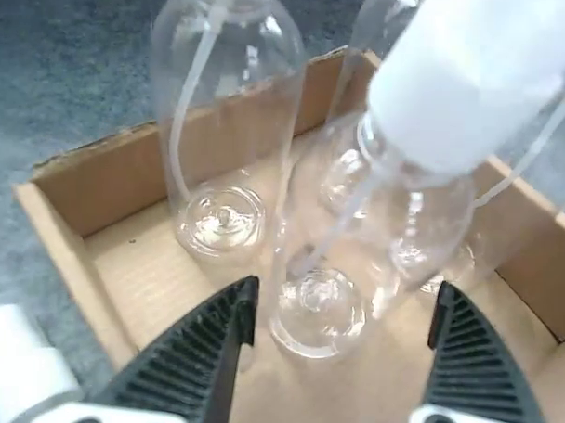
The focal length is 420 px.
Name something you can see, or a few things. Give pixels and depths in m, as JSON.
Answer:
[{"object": "box", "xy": [111, 171], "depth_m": 0.154}]

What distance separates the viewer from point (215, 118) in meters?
0.11

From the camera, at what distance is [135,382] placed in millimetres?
82

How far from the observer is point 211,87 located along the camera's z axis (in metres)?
0.11

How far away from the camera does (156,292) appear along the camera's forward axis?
16.1cm

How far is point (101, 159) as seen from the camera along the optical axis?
0.15 metres

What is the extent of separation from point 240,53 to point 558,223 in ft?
0.43

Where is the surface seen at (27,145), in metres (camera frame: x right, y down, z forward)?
(-0.113, -0.030, 0.191)

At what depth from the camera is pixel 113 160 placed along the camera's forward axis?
15.2cm

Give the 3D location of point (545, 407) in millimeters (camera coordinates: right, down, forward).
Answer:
(85, 63, 132)

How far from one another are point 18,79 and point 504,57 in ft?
0.73

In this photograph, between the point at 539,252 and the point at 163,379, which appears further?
the point at 539,252

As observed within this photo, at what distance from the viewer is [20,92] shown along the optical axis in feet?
0.68

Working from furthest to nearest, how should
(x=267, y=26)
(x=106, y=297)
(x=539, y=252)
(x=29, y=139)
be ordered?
1. (x=29, y=139)
2. (x=539, y=252)
3. (x=106, y=297)
4. (x=267, y=26)

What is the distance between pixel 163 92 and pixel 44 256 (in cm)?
9.1

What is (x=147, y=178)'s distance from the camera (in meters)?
0.17

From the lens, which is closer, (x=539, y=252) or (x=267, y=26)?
(x=267, y=26)

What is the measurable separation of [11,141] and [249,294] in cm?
14.6
